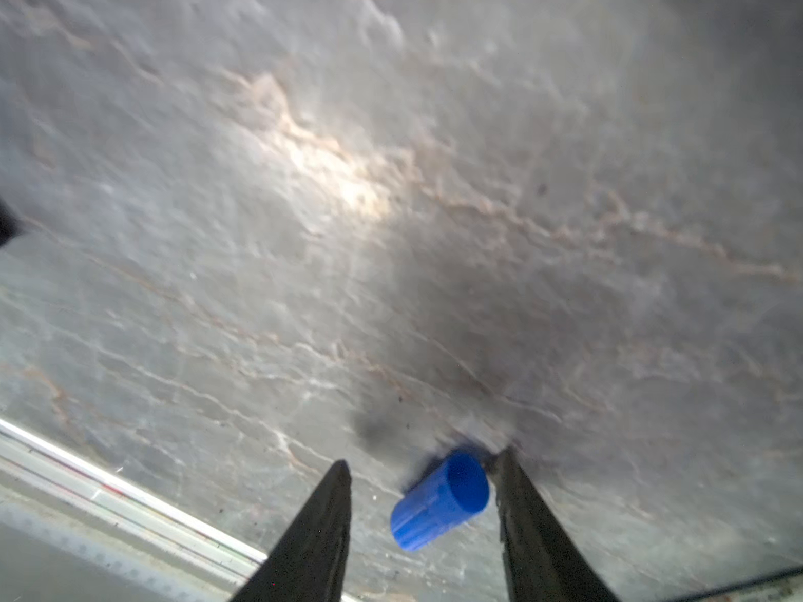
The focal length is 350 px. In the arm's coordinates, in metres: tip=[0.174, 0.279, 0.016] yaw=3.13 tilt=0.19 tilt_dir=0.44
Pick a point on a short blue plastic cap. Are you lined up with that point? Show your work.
Short blue plastic cap: at (451, 496)
Going straight down, the gripper lands at: (421, 476)
Gap right in the image ~ 0.008 m
Gap up in the image ~ 0.002 m
Image right, in the arm's axes = (cos(yaw), sin(yaw)) = (cos(3.13), sin(3.13)) = (-1.000, 0.012)
Image up, in the arm's axes = (-sin(yaw), cos(yaw)) = (-0.012, -1.000)
Move = gap right * image right + gap up * image up = 0.008 * (-1.000, 0.012) + 0.002 * (-0.012, -1.000) = (-0.008, -0.002) m
Target = tip + move = (0.174, 0.279) + (-0.008, -0.002) = (0.166, 0.277) m
Distance to move = sqrt((-0.008)**2 + (-0.002)**2) = 0.008 m
Lined up (within 0.02 m)? 0.008 < 0.02, so yes
